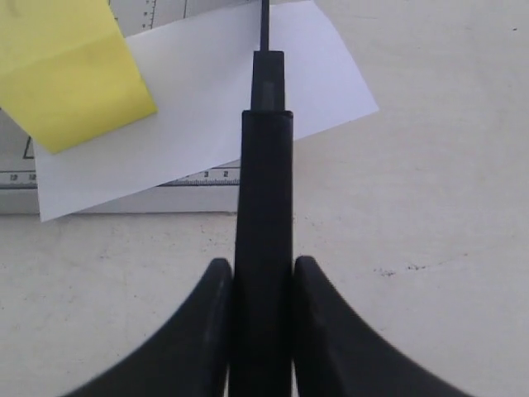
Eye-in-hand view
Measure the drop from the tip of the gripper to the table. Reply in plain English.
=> The tool tip's height over the table is 102 mm.
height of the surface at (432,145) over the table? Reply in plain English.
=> Relative to the table, the height of the surface at (432,145) is 0 mm.
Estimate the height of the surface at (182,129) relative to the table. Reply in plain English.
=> Relative to the table, the height of the surface at (182,129) is 39 mm.
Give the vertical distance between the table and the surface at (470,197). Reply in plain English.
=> Relative to the table, the height of the surface at (470,197) is 0 mm.
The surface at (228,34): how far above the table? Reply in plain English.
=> Measured up from the table, the surface at (228,34) is at 39 mm.
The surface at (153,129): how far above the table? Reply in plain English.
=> Measured up from the table, the surface at (153,129) is at 39 mm.
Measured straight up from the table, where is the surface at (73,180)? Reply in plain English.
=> The surface at (73,180) is 39 mm above the table.
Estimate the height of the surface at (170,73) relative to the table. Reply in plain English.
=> Relative to the table, the height of the surface at (170,73) is 39 mm.
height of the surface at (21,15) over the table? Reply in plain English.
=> Relative to the table, the height of the surface at (21,15) is 99 mm.
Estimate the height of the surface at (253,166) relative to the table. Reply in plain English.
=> Measured up from the table, the surface at (253,166) is at 121 mm.
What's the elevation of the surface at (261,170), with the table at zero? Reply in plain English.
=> Relative to the table, the height of the surface at (261,170) is 121 mm.
